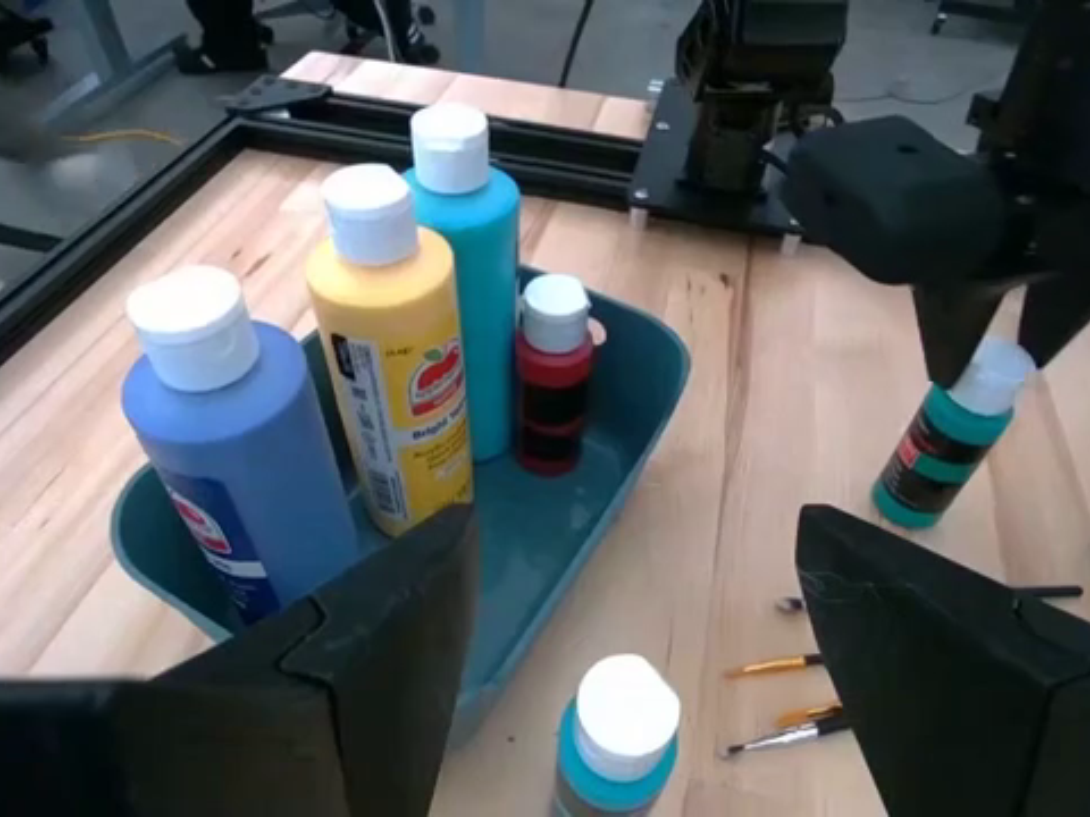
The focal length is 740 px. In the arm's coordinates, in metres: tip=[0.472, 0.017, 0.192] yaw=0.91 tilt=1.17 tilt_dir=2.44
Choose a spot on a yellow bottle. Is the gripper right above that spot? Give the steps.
Yellow bottle: pixel (389, 341)
Going straight down, the gripper lands: below the image
Offset right in the image: about -0.067 m
Offset up in the image: about 0.127 m
Image right, in the arm's axes = (cos(yaw), sin(yaw)) = (cos(0.91), sin(0.91)) = (0.614, 0.790)
Image up, in the arm's axes = (-sin(yaw), cos(yaw)) = (-0.790, 0.614)
Move = offset right * image right + offset up * image up = -0.067 * (0.614, 0.790) + 0.127 * (-0.790, 0.614) = (-0.141, 0.025) m
New position = tip + move = (0.472, 0.017) + (-0.141, 0.025) = (0.331, 0.042) m
Length of the move = sqrt((-0.141)^2 + 0.025^2) = 0.143 m
Lined up (within 0.02 m)? 0.143 >= 0.02, so no
